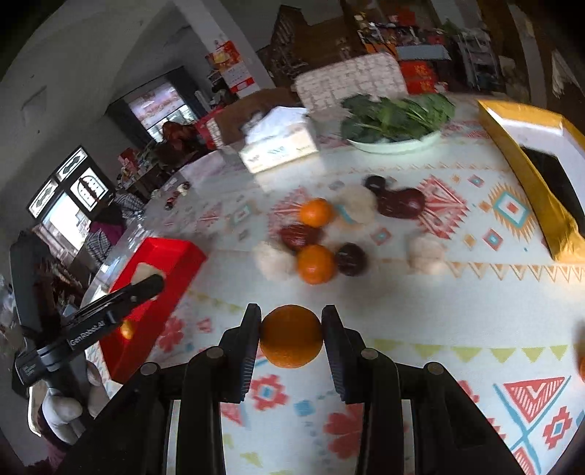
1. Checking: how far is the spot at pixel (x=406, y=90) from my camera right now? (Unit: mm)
568 millimeters
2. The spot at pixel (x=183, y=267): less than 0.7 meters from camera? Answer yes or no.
Yes
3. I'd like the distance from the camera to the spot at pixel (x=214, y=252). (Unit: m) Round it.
0.32 meters
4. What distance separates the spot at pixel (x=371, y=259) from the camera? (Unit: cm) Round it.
19 centimeters
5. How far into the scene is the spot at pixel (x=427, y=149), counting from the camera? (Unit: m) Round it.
0.25 meters
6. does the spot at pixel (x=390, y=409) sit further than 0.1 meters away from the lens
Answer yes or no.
No
